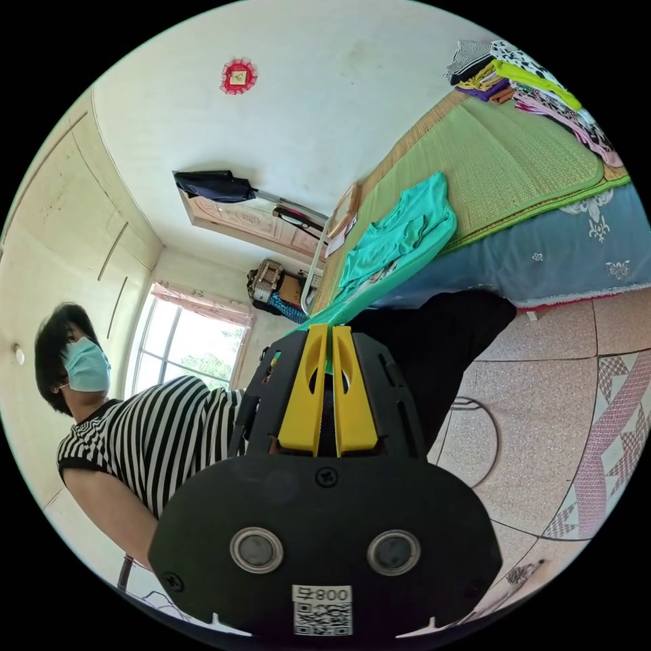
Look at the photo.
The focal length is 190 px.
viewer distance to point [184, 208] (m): 1.792
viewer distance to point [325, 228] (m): 1.609
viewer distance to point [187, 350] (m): 3.070
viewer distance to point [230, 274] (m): 3.279
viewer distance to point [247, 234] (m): 2.417
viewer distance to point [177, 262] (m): 2.871
